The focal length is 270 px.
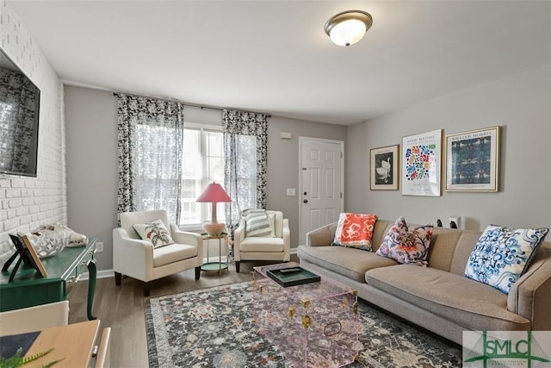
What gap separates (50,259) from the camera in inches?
72.4

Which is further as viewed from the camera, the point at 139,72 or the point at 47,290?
the point at 139,72

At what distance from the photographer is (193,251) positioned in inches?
126

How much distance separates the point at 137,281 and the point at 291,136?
3196 mm

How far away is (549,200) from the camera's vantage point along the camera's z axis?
268 cm

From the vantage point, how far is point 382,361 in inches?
68.2

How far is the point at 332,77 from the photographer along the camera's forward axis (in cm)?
300

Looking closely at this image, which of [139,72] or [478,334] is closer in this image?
[478,334]

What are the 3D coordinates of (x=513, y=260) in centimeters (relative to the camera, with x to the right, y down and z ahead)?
(164, 53, 183)

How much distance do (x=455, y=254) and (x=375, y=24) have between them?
6.74ft

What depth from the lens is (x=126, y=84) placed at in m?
3.23

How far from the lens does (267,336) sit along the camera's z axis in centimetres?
204

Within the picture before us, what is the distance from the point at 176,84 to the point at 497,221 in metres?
4.09

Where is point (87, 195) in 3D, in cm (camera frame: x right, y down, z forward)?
(-236, 14, 334)

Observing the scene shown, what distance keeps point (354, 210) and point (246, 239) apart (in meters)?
2.40

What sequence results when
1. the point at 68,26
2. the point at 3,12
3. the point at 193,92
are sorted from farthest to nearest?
the point at 193,92 > the point at 68,26 > the point at 3,12

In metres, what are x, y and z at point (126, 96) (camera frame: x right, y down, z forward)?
(-1.96, -1.16, 3.51)

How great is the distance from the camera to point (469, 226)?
3363 millimetres

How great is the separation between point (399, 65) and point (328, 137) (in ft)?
8.09

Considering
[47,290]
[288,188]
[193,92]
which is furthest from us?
[288,188]

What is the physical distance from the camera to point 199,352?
1836 millimetres

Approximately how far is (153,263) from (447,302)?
264cm

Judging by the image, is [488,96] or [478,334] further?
[488,96]
